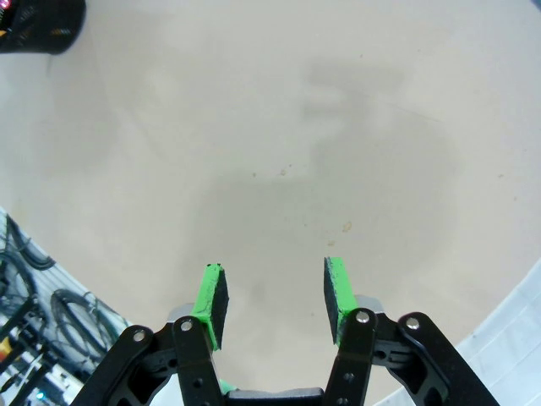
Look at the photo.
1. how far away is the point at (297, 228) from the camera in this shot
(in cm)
29.6 cm.
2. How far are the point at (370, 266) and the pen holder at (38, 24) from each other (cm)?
41.2 cm.
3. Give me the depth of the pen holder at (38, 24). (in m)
0.188 m.
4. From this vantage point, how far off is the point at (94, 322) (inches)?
22.9 in.
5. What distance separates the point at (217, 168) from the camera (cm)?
28.5 cm.
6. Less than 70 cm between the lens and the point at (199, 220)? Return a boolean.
True
